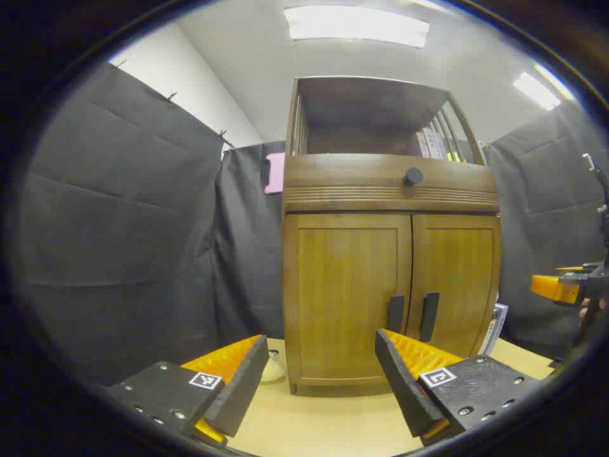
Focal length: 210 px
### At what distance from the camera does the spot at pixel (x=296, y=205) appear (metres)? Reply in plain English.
In camera coordinates, the spot at pixel (x=296, y=205) has a depth of 0.329 m.

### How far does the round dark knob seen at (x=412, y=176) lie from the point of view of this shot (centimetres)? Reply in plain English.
The round dark knob seen at (x=412, y=176) lies at roughly 29.2 cm from the camera.

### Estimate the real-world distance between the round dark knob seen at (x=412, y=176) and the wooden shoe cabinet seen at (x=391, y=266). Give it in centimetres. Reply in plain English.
As the crow flies, the round dark knob seen at (x=412, y=176) to the wooden shoe cabinet seen at (x=391, y=266) is 17.6 cm.

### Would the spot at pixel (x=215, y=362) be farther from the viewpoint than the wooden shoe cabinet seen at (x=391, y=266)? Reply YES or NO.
NO.

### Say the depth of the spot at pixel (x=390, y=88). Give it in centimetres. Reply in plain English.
The spot at pixel (x=390, y=88) appears at a camera distance of 43.1 cm.

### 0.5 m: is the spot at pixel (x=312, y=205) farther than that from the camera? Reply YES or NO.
NO.

